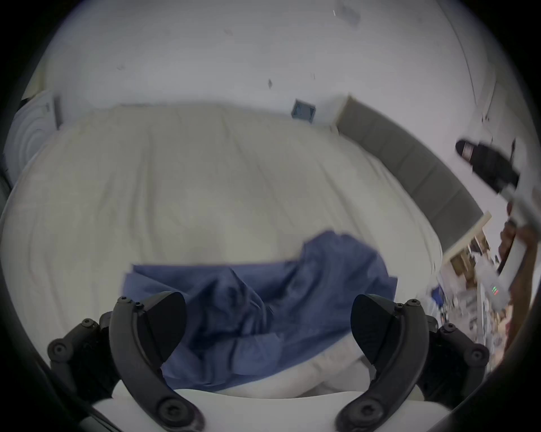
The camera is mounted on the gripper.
[request] Distance from camera to the spot at (x=407, y=160) minus distance to the spot at (x=179, y=151): what is it?
[reply] It's 25.9 centimeters deeper.
[request] Could you work out the distance between the spot at (x=220, y=230) and the spot at (x=365, y=308)?
[reply] Best guess: 21.9 centimeters.
[request] depth check: the spot at (x=365, y=308) beyond the spot at (x=141, y=229)? Reply YES or NO.
[reply] NO
[request] Which lies at a shorter distance from the camera: the spot at (x=245, y=98) or the spot at (x=220, y=230)?
[reply] The spot at (x=220, y=230), it seems.
